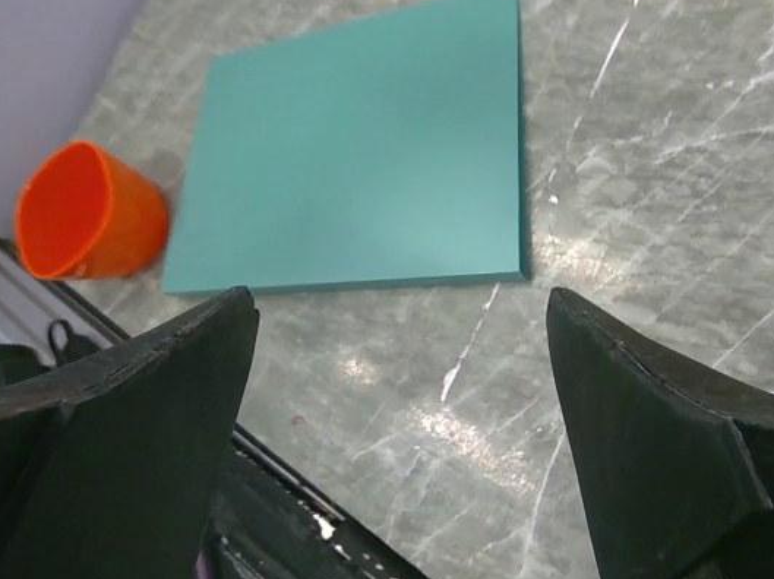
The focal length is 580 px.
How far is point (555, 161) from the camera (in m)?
0.394
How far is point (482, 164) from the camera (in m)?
0.416
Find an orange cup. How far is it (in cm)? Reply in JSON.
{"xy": [94, 201], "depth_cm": 54.5}
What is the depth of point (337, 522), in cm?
39.3
